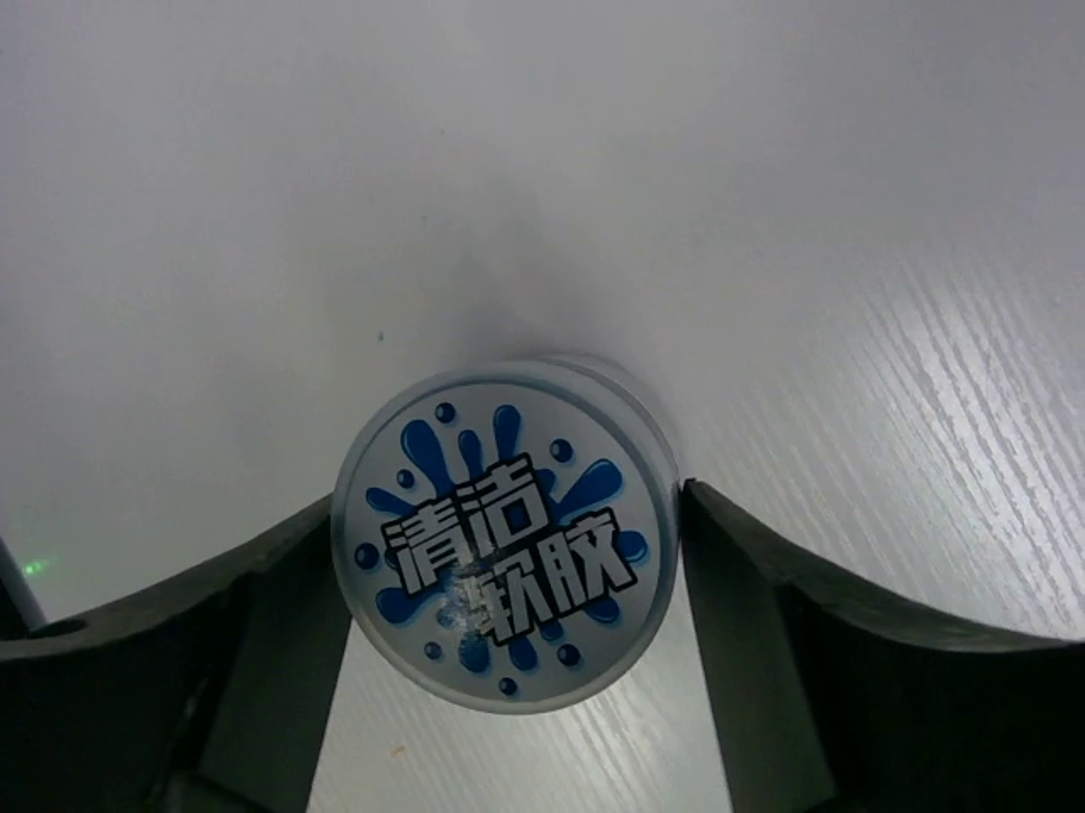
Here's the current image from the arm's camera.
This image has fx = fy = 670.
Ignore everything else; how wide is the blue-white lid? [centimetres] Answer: About 6.3 cm across.
